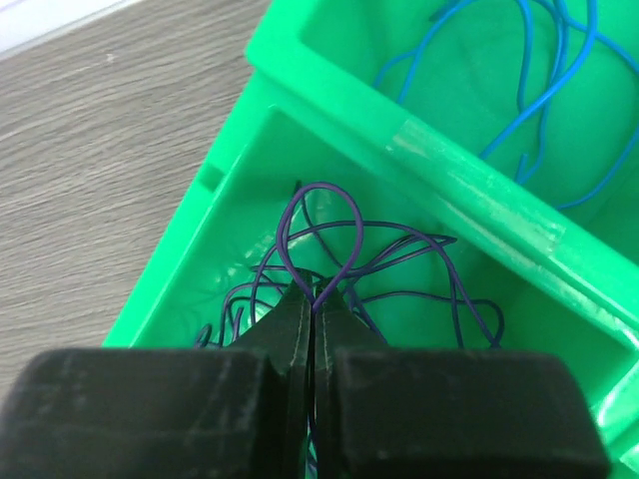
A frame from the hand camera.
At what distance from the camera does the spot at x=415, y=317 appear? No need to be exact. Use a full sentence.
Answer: The spot at x=415, y=317 appears at a camera distance of 17 centimetres.
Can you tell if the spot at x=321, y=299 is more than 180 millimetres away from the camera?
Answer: no
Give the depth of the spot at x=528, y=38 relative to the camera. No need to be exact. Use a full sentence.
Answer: In this image, the depth of the spot at x=528, y=38 is roughly 14 centimetres.
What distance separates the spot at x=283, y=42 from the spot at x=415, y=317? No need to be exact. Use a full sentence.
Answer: The direct distance between the spot at x=283, y=42 and the spot at x=415, y=317 works out to 12 centimetres.
